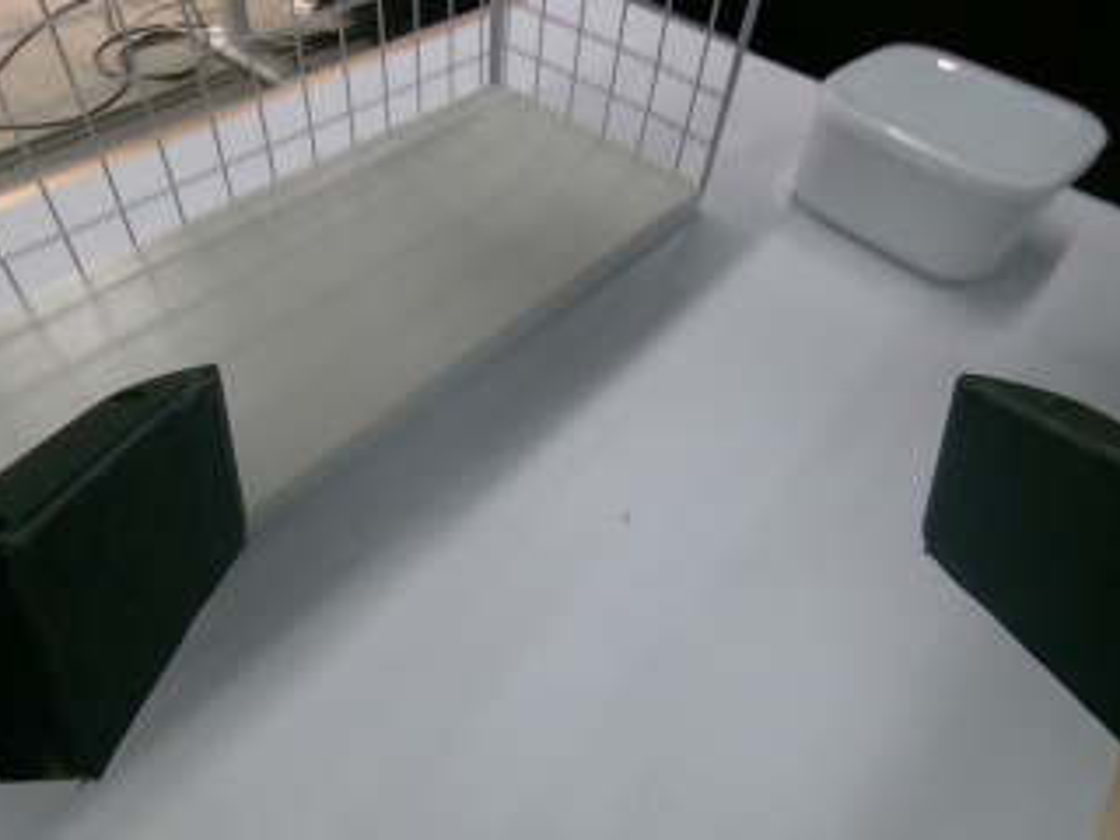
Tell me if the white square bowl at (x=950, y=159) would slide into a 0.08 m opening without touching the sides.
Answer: Nope
